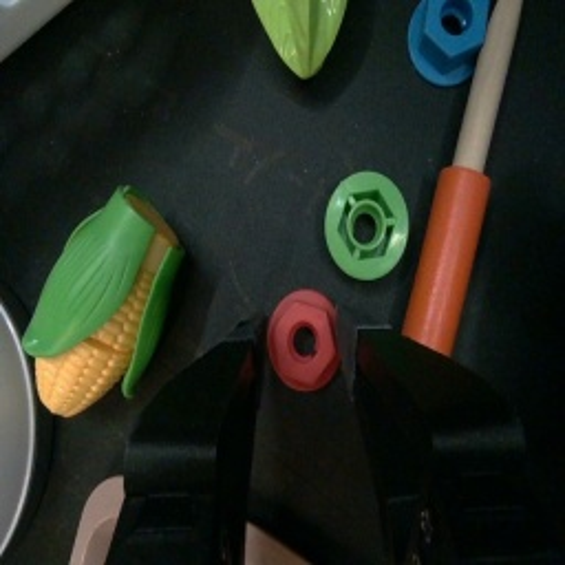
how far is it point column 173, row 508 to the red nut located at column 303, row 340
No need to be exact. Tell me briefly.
Close to 86 millimeters.
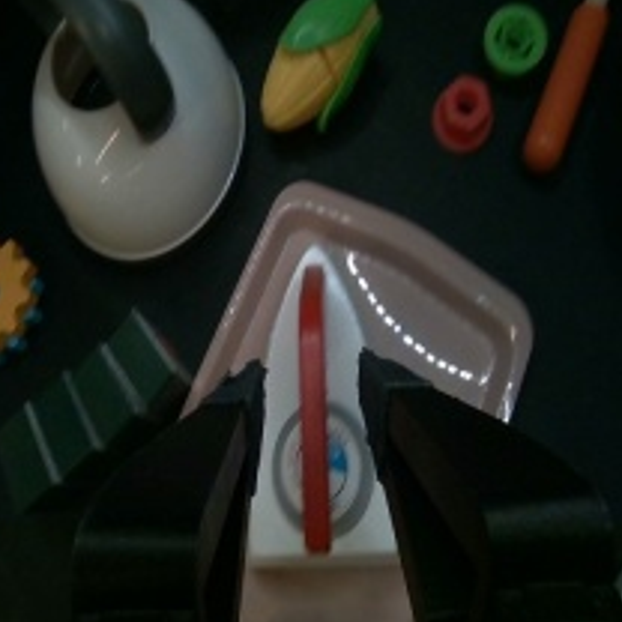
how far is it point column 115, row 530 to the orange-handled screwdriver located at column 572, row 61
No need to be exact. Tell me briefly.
Close to 292 millimeters.
